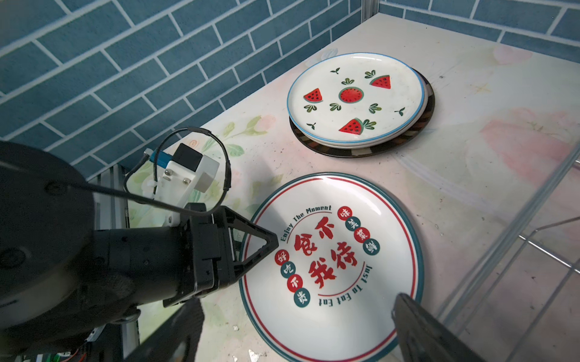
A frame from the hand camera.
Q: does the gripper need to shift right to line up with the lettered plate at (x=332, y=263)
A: Yep.
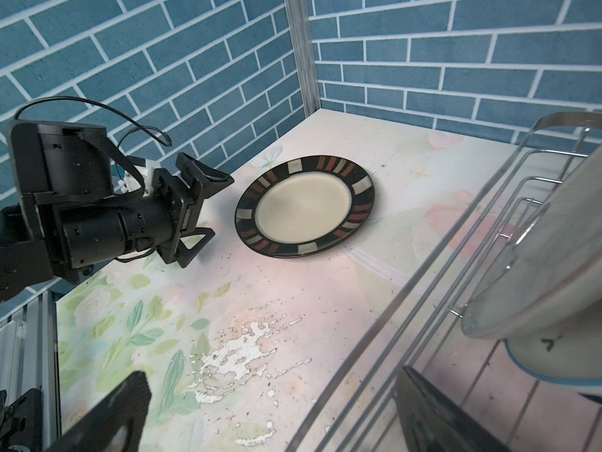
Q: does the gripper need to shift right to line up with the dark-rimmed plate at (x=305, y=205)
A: Yep.
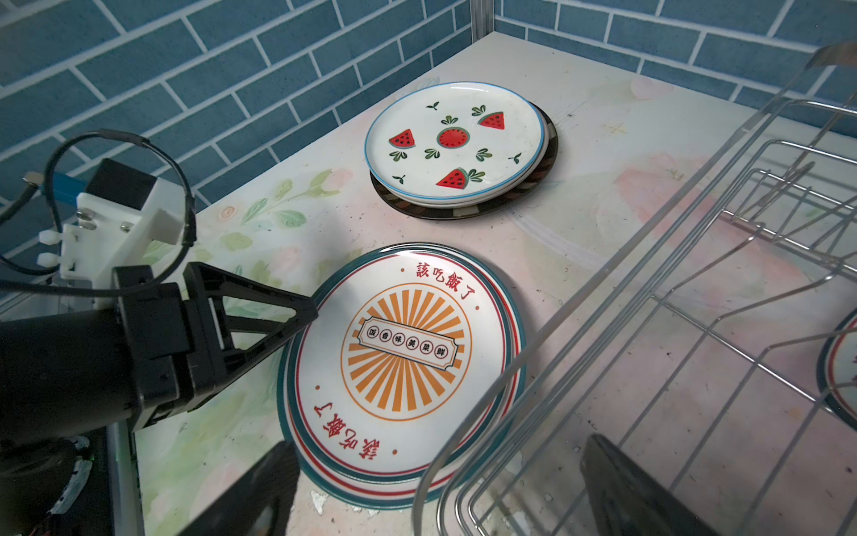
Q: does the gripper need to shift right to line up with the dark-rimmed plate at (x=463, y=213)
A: Yep.
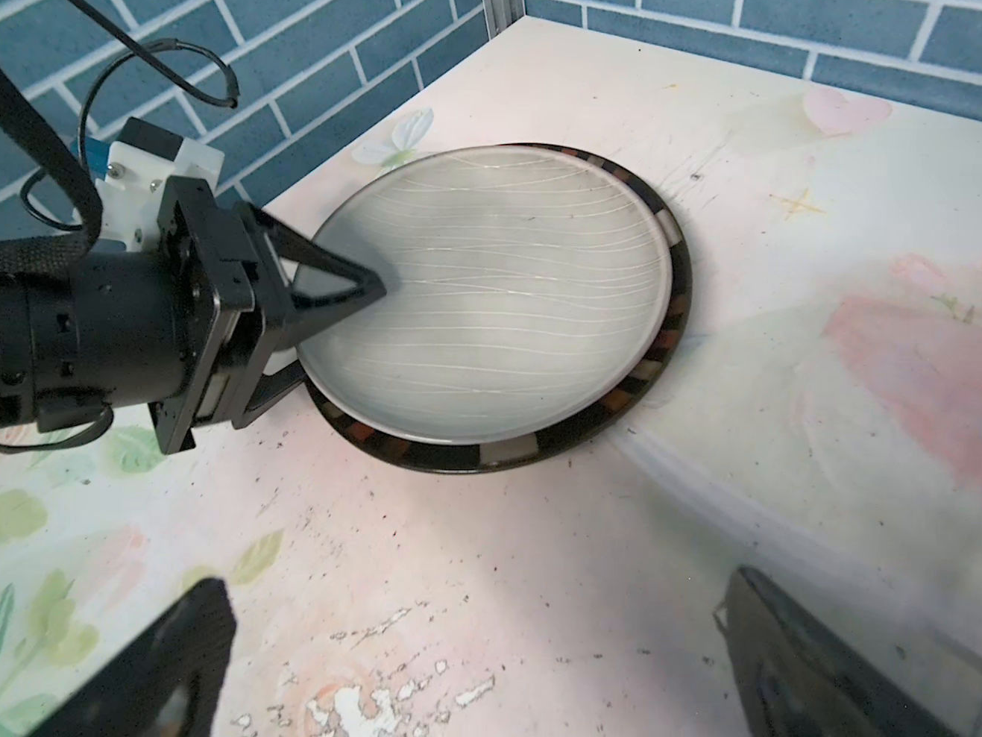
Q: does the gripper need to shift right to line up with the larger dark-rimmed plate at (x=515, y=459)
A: Yep.
